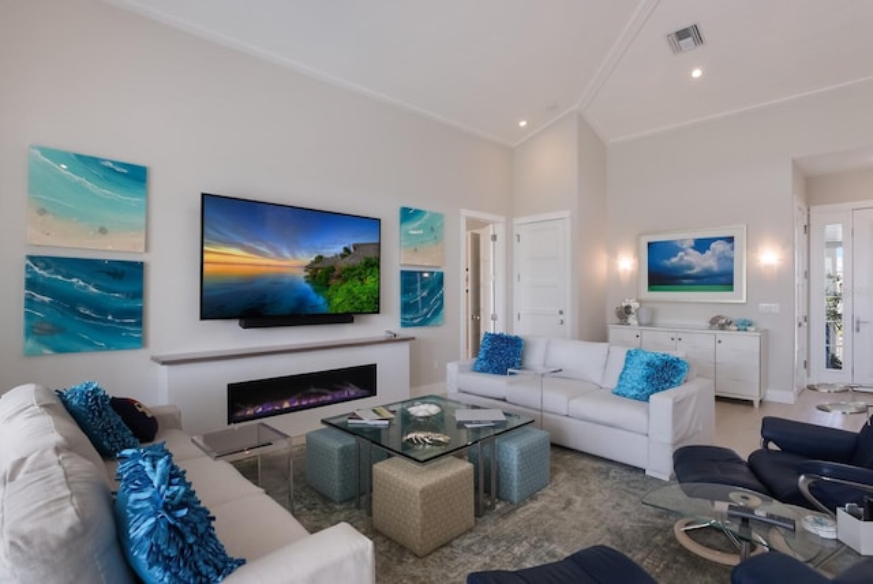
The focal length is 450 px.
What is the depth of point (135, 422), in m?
2.557
